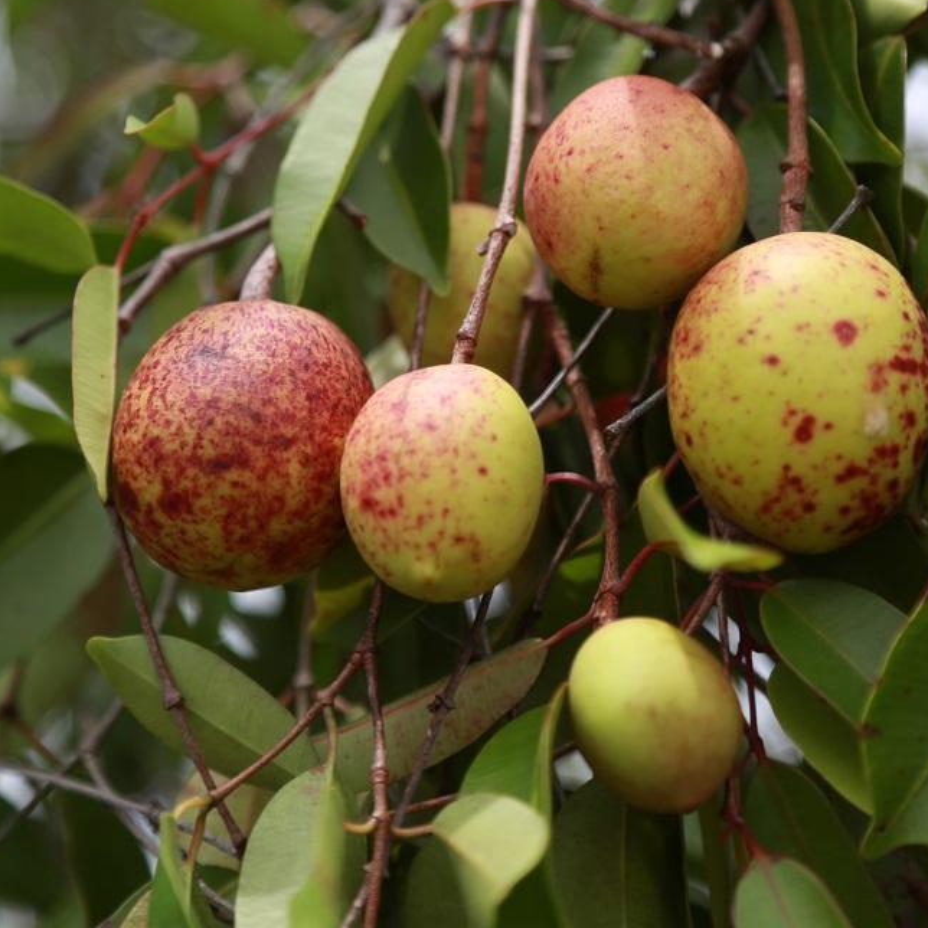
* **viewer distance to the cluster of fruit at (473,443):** 33.5 centimeters.
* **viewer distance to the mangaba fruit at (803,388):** 33.9 centimeters.
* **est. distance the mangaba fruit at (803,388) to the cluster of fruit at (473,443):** 5.1 centimeters.
